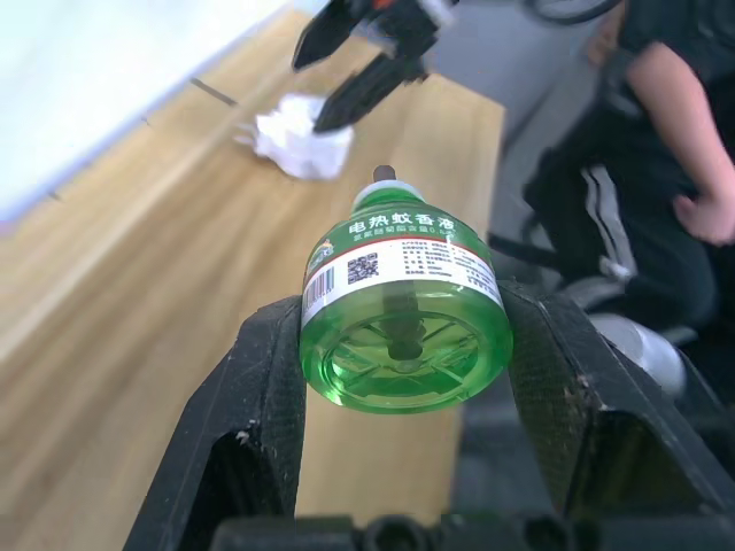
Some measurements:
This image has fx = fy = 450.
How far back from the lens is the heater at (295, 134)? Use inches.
13.5 in.

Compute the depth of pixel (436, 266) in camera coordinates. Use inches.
3.2 in.

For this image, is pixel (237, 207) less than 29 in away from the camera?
Yep.

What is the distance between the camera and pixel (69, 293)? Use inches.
10.1 in.

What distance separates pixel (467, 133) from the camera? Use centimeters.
56.5 cm.

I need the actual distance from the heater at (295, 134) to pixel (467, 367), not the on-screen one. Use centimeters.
28.8 cm.

